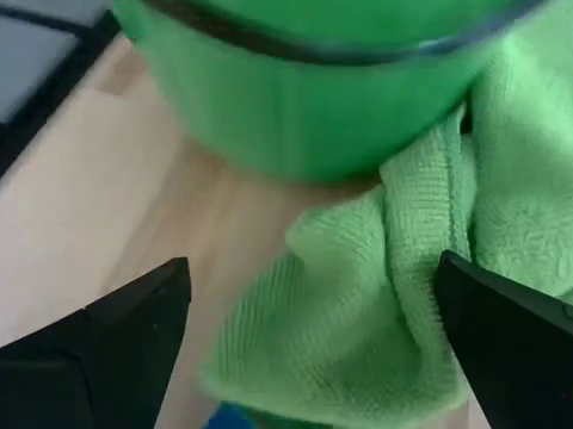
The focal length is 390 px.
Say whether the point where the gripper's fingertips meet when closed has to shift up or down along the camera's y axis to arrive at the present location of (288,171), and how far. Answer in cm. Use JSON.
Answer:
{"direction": "up", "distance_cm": 3.2}

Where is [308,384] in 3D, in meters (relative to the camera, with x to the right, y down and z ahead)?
(0.005, 0.041, 0.093)

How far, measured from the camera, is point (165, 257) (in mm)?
135

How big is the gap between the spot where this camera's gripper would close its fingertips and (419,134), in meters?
0.05

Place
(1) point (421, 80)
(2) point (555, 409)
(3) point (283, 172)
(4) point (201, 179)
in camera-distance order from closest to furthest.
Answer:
1. (2) point (555, 409)
2. (1) point (421, 80)
3. (3) point (283, 172)
4. (4) point (201, 179)

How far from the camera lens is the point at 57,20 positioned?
0.20m

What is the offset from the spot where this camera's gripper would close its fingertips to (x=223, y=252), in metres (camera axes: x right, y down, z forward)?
(-0.032, -0.005, 0.026)

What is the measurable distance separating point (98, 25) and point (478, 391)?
22.2 centimetres

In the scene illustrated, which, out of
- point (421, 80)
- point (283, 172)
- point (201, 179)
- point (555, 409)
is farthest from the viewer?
point (201, 179)

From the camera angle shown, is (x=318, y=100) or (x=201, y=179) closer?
(x=318, y=100)

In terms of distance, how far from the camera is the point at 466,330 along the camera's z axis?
0.297 ft

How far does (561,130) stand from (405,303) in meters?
0.07

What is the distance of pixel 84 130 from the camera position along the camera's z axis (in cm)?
16.3

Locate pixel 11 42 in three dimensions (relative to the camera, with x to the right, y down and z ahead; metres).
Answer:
(-0.137, -0.086, 0.189)

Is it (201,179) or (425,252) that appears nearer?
(425,252)

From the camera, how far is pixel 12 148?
15.9 centimetres

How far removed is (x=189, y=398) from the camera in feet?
0.37

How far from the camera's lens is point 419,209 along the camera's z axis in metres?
0.10

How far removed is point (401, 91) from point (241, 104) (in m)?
0.04

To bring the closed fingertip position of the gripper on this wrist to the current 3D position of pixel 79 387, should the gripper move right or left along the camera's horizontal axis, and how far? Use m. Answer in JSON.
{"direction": "left", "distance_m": 0.041}

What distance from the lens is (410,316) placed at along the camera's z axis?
9.7 cm

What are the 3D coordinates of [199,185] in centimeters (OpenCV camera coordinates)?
(-3.3, -1.1, 14.8)

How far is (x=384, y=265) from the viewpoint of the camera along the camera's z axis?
0.10 meters

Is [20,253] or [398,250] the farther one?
[20,253]

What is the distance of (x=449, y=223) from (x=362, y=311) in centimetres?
3.1

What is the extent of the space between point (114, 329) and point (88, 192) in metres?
0.10

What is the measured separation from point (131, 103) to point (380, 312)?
13.7 centimetres
